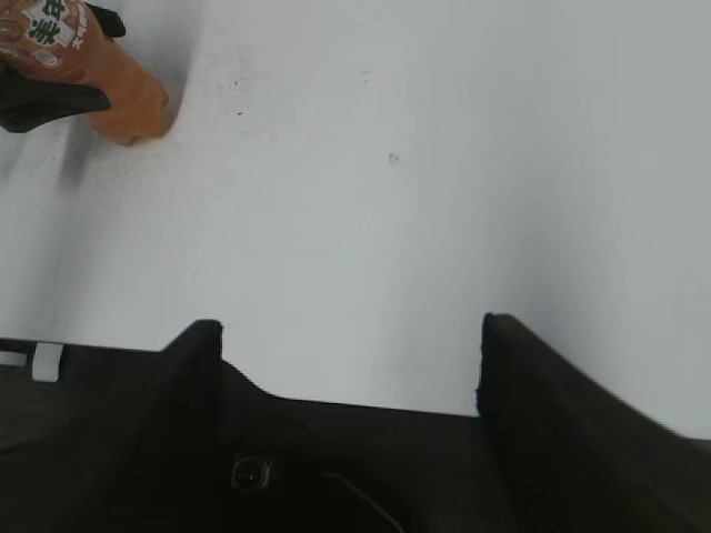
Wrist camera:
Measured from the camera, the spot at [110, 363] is 40 centimeters away.
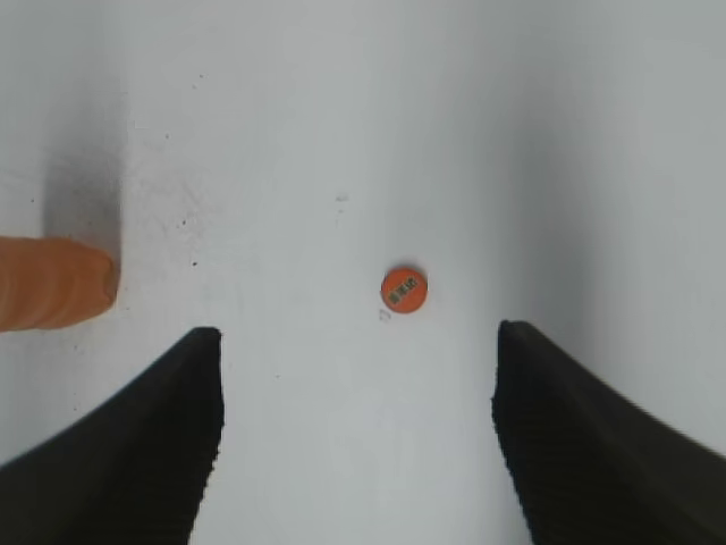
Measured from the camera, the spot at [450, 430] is 35 centimeters away.
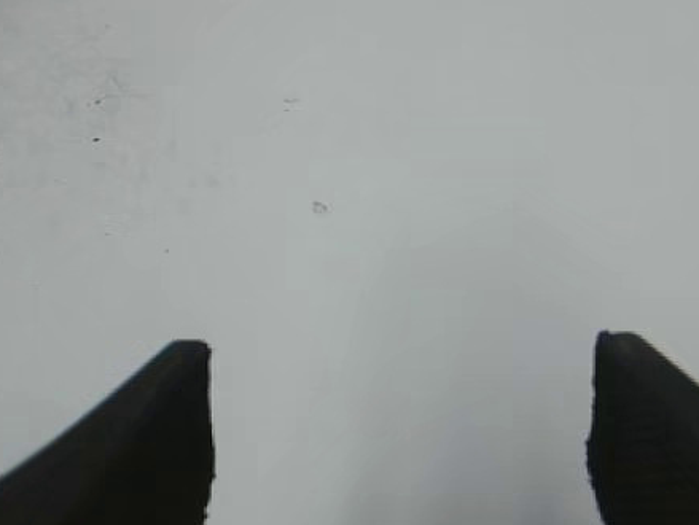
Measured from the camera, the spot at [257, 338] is 37 centimeters away.
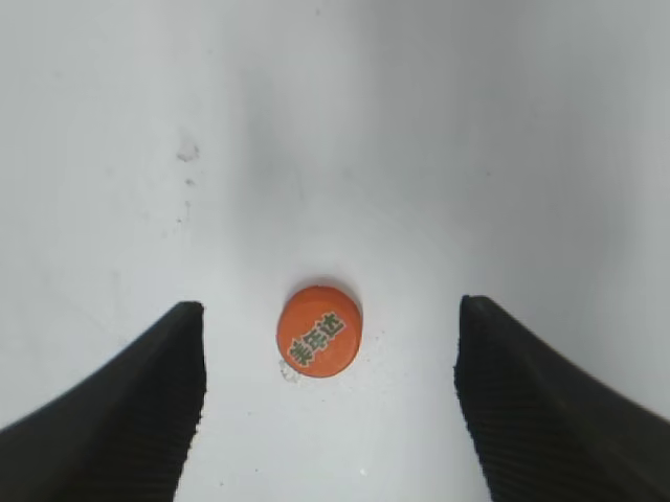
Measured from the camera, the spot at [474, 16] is 15 centimeters away.
